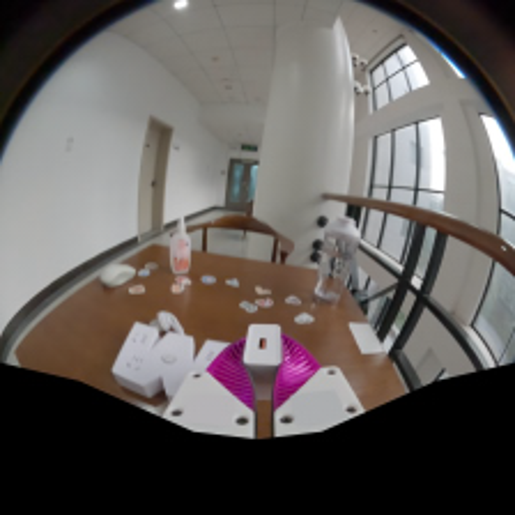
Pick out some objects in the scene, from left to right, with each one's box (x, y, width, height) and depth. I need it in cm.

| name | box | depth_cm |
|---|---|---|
| white computer mouse | [99, 264, 37, 23] | 38.4 |
| white cable | [156, 310, 28, 26] | 29.0 |
| clear glue bottle | [170, 218, 21, 56] | 47.9 |
| wooden chair | [186, 216, 108, 48] | 94.3 |
| small sticker | [255, 297, 19, 11] | 44.8 |
| white box | [274, 366, 92, 71] | 6.8 |
| small sticker | [294, 313, 21, 11] | 40.3 |
| clear plastic bottle | [315, 216, 46, 87] | 40.9 |
| white paper card | [349, 322, 35, 32] | 35.1 |

